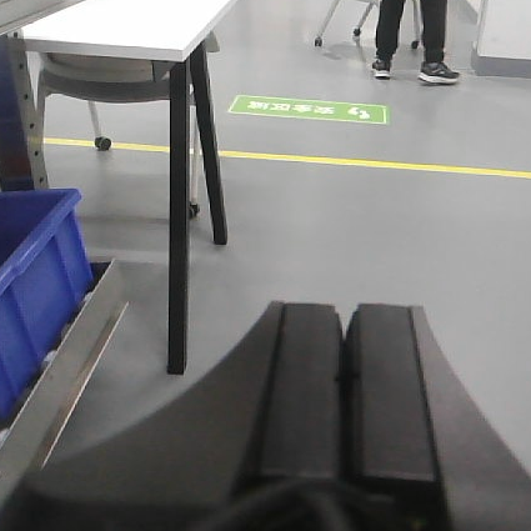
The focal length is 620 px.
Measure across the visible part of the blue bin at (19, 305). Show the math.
Real size ≈ 32.0 cm
Endpoints: (19, 191), (19, 395)
Size in pixels = 395 − 191 = 204 px
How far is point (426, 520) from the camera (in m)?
0.073
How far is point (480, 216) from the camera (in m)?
2.161
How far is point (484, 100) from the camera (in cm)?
334.5
